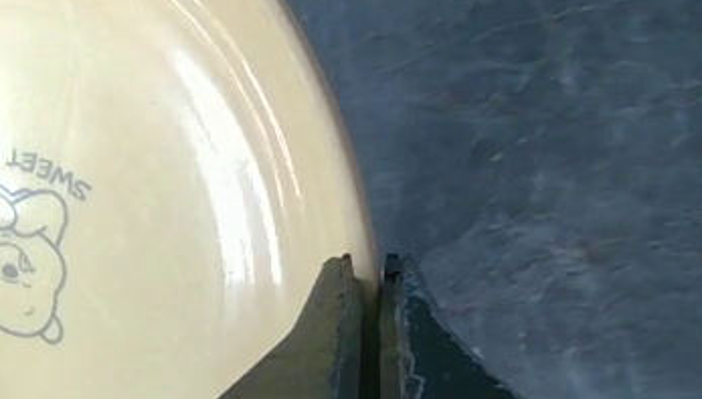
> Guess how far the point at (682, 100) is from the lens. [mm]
Estimated at 292 mm.
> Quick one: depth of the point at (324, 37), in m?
About 0.387 m.
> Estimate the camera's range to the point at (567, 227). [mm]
It's 312 mm away.
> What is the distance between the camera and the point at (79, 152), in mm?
Estimated at 184 mm.
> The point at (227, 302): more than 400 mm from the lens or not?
No.
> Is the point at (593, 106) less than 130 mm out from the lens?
No.
